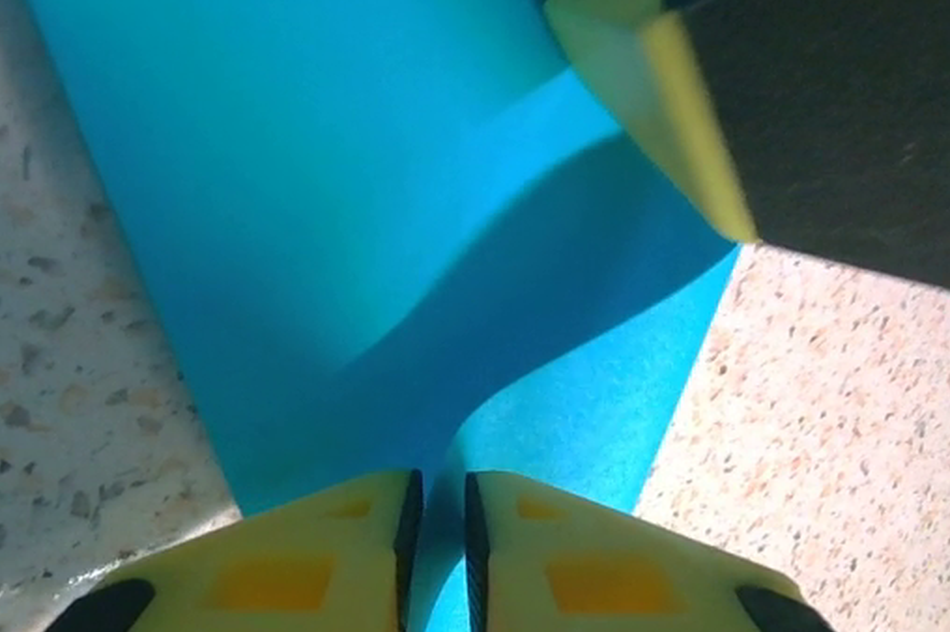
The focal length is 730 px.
Q1. move needed by the fingertips to reach the blue sheet at <393, 229>, gripper frame
A1. Go 0.7 centimetres left, 2.8 centimetres up and 2.4 centimetres forward.

